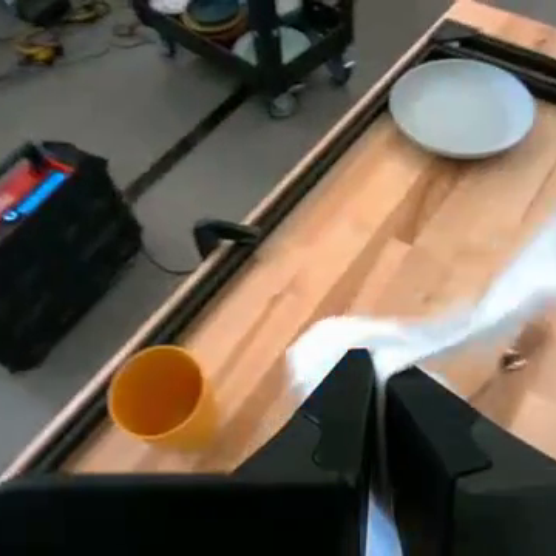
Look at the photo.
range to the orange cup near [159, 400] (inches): 18.0
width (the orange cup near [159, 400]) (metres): 0.084
